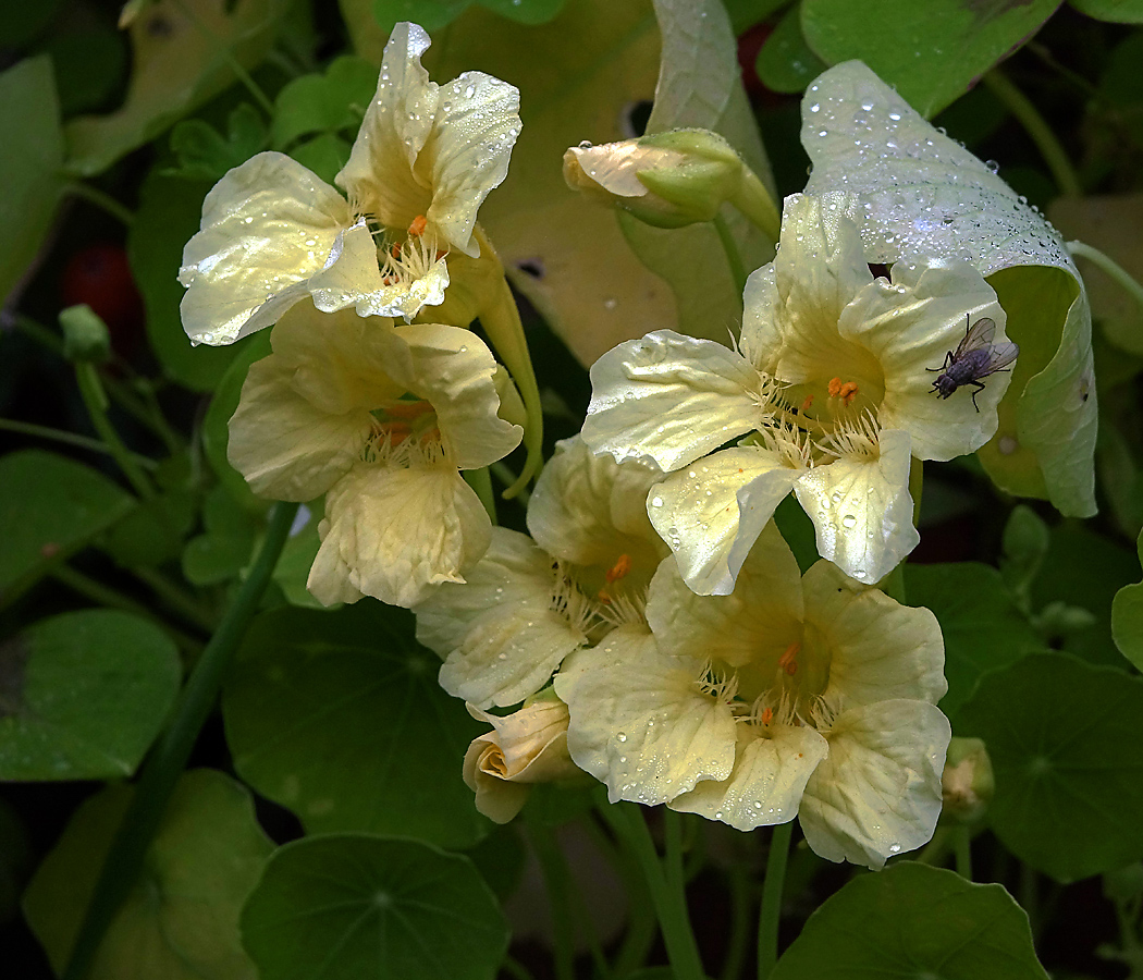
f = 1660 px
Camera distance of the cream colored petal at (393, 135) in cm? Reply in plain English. It's about 20.2 centimeters away.
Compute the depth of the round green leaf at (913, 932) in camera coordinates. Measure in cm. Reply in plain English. Somewhere near 20.8 centimeters.
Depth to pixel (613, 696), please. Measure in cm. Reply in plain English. That's 18.7 centimeters.
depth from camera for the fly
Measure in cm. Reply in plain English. 17.6 centimeters, roughly.
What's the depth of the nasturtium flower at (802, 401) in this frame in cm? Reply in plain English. Approximately 19.8 centimeters.
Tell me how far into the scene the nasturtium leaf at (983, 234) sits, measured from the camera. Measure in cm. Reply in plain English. Around 19.9 centimeters.
